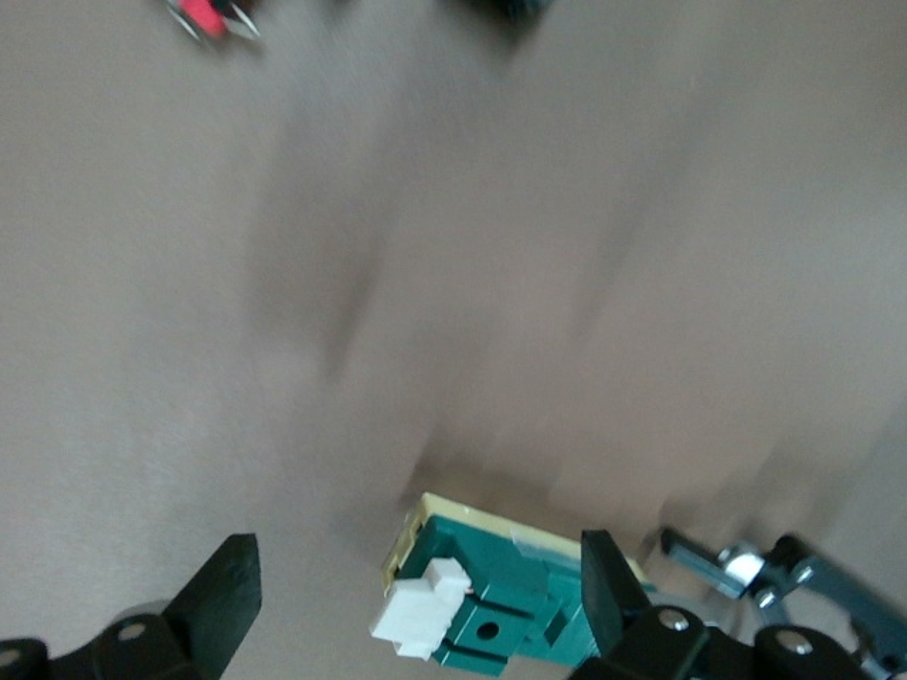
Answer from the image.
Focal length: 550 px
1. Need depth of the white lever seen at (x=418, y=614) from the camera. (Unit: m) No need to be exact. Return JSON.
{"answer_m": 0.19}
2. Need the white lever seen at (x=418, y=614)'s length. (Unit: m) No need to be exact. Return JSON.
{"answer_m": 0.04}
